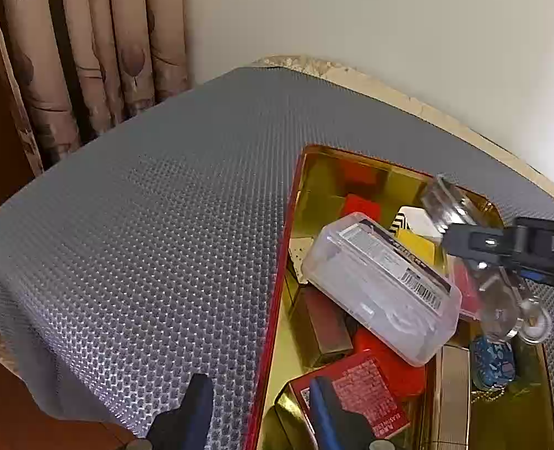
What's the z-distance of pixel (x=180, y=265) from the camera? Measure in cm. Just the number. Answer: 24.1
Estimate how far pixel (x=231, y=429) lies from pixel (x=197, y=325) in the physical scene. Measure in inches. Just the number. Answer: 2.8
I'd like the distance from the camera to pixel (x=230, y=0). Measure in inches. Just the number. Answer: 24.1
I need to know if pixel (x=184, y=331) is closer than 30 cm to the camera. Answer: Yes
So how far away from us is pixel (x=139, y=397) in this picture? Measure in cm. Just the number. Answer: 17.3
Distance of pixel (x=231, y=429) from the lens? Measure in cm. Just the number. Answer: 16.4
